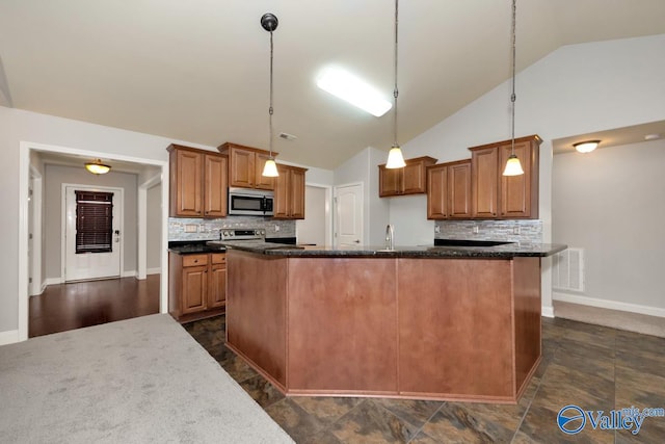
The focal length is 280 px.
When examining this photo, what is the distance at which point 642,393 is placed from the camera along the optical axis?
2.01 meters

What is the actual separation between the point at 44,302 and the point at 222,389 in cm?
426

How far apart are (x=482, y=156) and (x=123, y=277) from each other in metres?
7.58

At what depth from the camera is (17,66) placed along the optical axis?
2459 mm

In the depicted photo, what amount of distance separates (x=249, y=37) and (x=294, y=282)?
228 centimetres

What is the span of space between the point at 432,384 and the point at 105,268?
7061 mm

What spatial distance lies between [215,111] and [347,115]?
1814 millimetres

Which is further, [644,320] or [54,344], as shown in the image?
[644,320]

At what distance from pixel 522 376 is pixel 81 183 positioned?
7.86m

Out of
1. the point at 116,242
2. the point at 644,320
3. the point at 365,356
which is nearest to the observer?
the point at 365,356

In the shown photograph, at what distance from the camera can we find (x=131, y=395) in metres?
1.98

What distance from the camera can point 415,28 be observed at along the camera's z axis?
284cm

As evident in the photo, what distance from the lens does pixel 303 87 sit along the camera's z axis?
3.38 m

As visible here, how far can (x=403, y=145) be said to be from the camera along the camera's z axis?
17.3 feet

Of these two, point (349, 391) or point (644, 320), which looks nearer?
point (349, 391)

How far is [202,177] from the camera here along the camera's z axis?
12.6 ft

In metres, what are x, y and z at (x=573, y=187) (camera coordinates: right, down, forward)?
(3.73, -0.53, 4.28)

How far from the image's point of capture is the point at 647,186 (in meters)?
3.70

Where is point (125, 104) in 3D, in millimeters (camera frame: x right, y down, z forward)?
(-2327, -1318, 3104)

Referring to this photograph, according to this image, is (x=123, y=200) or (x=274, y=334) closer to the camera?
(x=274, y=334)

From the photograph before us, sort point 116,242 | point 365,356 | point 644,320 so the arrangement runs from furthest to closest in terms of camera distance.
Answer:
point 116,242 → point 644,320 → point 365,356

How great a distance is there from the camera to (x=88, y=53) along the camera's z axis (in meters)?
2.45

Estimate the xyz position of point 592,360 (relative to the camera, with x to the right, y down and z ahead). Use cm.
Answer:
(234, 124, 248)
